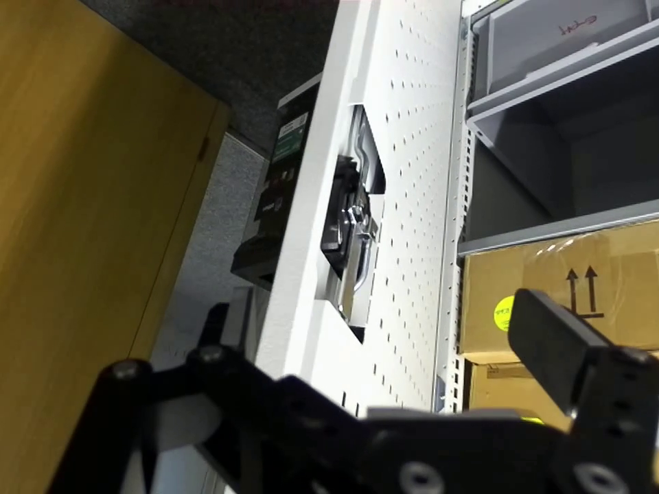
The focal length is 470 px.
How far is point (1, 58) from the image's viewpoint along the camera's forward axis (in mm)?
1210

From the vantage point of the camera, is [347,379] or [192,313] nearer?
[347,379]

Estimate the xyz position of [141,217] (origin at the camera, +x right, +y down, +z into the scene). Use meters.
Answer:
(-0.584, -0.093, 1.410)

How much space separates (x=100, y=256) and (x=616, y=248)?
121.8 cm

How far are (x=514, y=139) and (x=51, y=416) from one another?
1.358 meters

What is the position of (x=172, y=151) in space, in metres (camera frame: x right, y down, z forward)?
(-0.527, -0.322, 1.538)

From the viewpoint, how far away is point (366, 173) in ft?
1.146

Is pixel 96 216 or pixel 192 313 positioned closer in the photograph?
pixel 96 216

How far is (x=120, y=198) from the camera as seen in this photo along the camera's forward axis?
1374mm

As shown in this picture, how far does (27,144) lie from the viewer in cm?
121.7

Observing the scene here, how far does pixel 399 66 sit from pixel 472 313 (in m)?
0.534

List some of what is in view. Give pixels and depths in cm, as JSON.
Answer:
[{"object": "perforated door", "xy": [404, 219], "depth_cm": 49.1}]

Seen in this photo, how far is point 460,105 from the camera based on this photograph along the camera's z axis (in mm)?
1076

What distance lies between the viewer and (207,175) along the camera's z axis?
1.622 m

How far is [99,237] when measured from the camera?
1.306 metres

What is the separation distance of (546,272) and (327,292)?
2.044ft

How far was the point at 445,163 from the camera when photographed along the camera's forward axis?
35.33 inches

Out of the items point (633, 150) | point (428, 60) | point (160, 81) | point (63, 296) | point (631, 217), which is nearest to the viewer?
point (428, 60)
